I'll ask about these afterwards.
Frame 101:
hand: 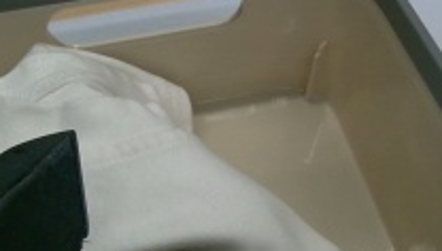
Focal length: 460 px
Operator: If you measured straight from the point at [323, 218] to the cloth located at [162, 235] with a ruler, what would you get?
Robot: Approximately 4.5 inches.
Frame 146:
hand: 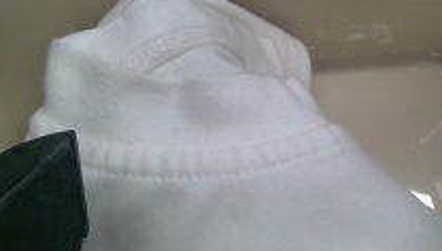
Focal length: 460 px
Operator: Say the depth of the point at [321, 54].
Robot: Approximately 7.9 inches.
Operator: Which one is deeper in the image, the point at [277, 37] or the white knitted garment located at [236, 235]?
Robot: The point at [277, 37].
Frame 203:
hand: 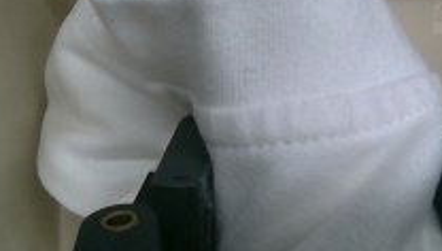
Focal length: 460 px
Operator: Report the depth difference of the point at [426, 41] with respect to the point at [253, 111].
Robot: Approximately 3.5 inches.
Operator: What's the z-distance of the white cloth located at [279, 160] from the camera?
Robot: Approximately 3.0 inches.
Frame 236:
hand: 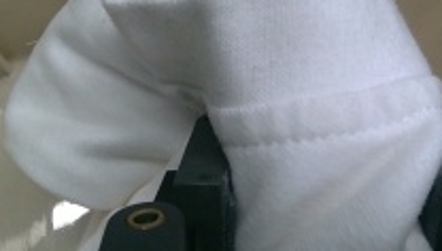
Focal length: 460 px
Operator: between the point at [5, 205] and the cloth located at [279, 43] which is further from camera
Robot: The point at [5, 205].
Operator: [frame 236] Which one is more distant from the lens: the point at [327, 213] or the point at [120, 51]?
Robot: The point at [120, 51].
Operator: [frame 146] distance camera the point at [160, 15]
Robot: Approximately 4.8 inches.
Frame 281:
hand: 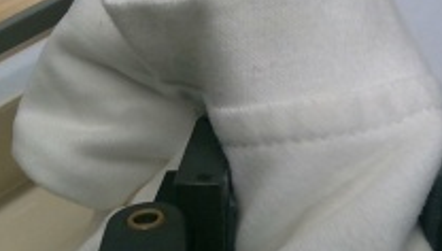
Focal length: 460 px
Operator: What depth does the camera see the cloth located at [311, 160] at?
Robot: Approximately 3.0 inches.
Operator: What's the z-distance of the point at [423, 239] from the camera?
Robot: Approximately 3.0 inches.
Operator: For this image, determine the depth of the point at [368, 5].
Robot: Approximately 3.1 inches.
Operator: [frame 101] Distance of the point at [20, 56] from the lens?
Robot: Approximately 8.2 inches.
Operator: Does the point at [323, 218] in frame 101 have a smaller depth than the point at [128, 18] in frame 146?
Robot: Nope.
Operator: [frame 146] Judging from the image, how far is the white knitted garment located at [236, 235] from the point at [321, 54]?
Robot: Approximately 4.9 inches.
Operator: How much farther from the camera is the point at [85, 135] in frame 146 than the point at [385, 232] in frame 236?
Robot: 1.8 inches.
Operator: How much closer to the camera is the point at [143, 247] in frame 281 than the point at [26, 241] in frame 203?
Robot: 2.4 inches.
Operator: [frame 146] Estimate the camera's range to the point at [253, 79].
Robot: Approximately 4.4 inches.
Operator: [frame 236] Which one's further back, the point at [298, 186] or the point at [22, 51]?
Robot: The point at [22, 51].
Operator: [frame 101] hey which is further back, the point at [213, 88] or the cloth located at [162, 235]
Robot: The point at [213, 88].
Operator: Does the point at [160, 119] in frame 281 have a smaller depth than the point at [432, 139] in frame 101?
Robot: Yep.
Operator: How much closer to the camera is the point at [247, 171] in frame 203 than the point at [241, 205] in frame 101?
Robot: 2.1 inches.
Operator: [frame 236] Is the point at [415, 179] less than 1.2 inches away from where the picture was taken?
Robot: Nope.
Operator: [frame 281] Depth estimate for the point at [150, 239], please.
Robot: Approximately 2.8 inches.
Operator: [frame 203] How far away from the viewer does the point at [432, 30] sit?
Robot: Approximately 6.7 inches.
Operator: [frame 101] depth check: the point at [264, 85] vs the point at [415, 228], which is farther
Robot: The point at [264, 85].
